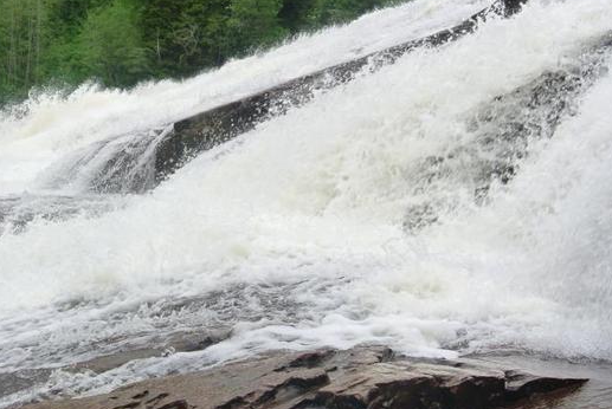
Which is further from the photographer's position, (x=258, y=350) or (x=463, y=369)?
(x=258, y=350)

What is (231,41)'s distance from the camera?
51.6m

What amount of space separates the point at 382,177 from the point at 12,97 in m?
53.5

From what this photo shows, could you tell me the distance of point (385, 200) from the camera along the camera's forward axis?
959 centimetres

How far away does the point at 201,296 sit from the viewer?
685 cm

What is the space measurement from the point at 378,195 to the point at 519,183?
1713 mm

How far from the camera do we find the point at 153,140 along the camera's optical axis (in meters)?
13.2

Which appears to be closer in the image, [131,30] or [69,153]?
[69,153]

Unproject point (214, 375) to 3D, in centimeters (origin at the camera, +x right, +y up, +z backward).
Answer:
(-54, -99, -456)

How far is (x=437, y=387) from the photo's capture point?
4.17 meters

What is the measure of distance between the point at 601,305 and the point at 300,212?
171 inches

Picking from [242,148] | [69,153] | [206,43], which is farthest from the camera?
[206,43]

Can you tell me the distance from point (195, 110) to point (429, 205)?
5.77 m

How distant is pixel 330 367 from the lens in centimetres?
452

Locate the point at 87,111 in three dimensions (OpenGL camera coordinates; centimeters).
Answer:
(-678, 288, -2346)

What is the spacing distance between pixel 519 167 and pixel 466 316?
331 centimetres

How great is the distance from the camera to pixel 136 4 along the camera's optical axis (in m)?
60.9

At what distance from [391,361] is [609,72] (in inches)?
252

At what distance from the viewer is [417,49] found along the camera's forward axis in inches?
527

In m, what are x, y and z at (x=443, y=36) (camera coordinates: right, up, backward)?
(2.30, 2.88, -13.59)

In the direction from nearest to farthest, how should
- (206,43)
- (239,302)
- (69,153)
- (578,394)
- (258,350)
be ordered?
(578,394) < (258,350) < (239,302) < (69,153) < (206,43)

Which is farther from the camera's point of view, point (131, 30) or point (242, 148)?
point (131, 30)

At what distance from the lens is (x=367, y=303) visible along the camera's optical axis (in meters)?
6.45
